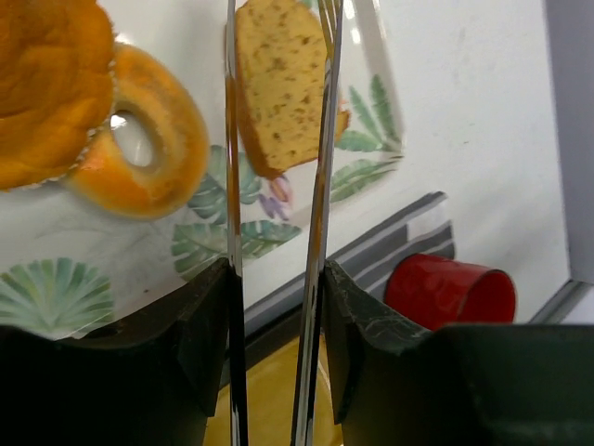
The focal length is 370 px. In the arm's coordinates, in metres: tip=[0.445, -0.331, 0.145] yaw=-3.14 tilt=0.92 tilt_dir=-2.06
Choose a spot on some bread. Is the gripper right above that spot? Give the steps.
Bread: pixel (281, 46)
Going straight down, the gripper lands at: (190, 234)
Gap right in the picture ~ 0.054 m
Gap up in the picture ~ 0.126 m
Picture right, in the arm's axes = (cos(yaw), sin(yaw)) = (cos(-3.14), sin(-3.14)) = (-1.000, -0.002)
Picture up, in the arm's axes = (-sin(yaw), cos(yaw)) = (0.002, -1.000)
Move = gap right * picture right + gap up * picture up = 0.054 * (-1.000, -0.002) + 0.126 * (0.002, -1.000) = (-0.054, -0.126) m
Target = tip + move = (0.445, -0.331) + (-0.054, -0.126) = (0.391, -0.457) m
Distance to move = sqrt((-0.054)**2 + (-0.126)**2) = 0.137 m
Lined up (within 0.02 m)? 0.137 >= 0.02, so no
